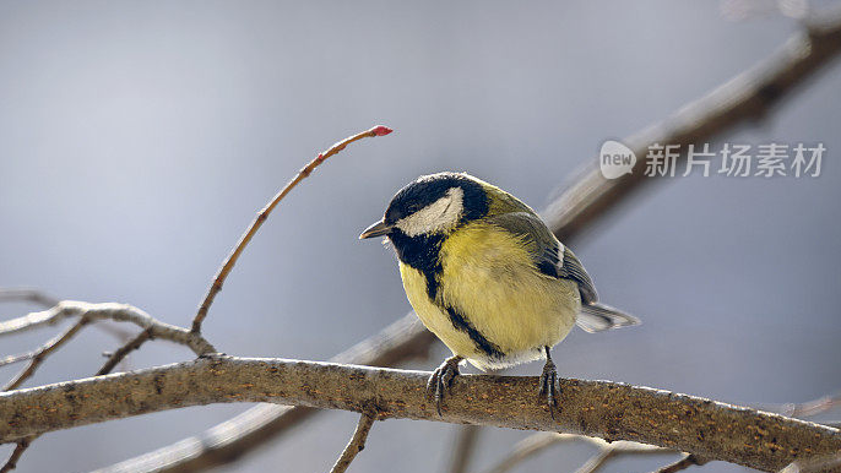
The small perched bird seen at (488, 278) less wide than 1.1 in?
No
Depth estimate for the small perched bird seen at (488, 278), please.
About 43 cm
